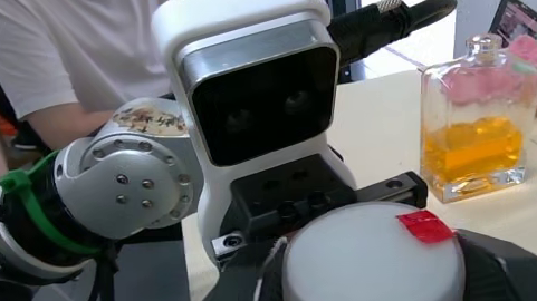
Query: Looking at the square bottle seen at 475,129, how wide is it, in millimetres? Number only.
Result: 101
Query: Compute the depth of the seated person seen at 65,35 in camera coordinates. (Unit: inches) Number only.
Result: 32.1
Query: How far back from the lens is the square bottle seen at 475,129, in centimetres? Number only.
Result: 39.0
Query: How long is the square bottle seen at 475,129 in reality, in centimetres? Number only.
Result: 14.4
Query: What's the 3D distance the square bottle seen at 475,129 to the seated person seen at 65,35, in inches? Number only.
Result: 31.4
